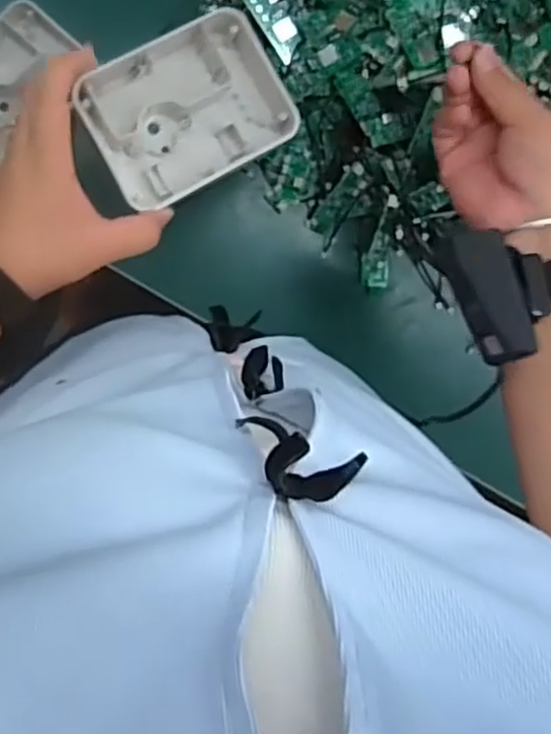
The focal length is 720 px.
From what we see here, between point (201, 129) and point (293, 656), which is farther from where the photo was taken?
point (201, 129)

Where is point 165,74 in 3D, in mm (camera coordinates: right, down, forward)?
(-74, -199, 463)

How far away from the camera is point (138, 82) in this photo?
0.456 m

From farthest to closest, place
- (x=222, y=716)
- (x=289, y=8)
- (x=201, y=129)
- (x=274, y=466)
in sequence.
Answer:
(x=289, y=8) → (x=201, y=129) → (x=274, y=466) → (x=222, y=716)

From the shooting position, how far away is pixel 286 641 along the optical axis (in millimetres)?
230

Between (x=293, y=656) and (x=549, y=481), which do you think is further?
(x=549, y=481)

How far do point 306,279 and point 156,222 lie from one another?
0.319m

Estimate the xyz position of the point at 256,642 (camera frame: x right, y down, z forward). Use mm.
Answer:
(-7, 76, 227)

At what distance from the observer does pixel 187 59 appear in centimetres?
46.5

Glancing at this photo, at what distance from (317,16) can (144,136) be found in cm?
20.9

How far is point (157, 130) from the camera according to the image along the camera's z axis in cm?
46.9

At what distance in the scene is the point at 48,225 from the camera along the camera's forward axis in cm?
41.0

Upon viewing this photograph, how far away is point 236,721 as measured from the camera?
20.5 cm

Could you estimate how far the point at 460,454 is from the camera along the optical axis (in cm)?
69.8

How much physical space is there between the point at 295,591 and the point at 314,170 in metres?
0.453

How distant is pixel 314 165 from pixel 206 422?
0.395 meters

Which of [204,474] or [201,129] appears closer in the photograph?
[204,474]

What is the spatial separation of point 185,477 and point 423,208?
1.403ft

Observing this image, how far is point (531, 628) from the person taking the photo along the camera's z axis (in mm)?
245

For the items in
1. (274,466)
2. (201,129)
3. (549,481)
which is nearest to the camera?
(274,466)

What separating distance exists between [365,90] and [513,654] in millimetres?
453

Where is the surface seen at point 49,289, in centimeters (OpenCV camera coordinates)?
(-13.7, -4.7, 42.5)

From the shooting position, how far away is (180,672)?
0.689ft
